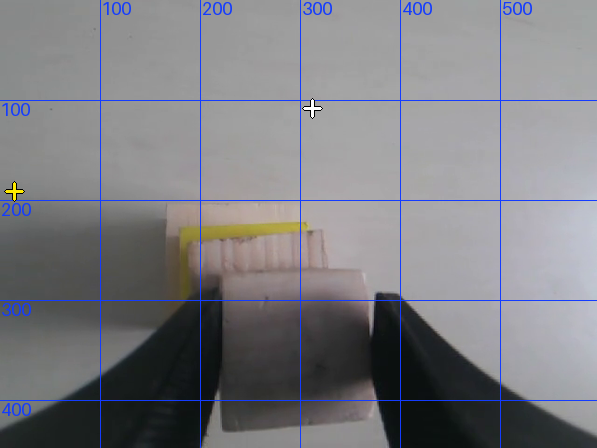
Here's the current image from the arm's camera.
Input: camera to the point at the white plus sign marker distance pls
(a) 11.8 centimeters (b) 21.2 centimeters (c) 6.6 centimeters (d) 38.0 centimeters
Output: (d) 38.0 centimeters
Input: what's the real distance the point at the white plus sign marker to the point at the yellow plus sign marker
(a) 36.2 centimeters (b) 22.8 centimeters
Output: (b) 22.8 centimeters
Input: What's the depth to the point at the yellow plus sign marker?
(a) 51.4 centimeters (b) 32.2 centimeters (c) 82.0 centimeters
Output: (b) 32.2 centimeters
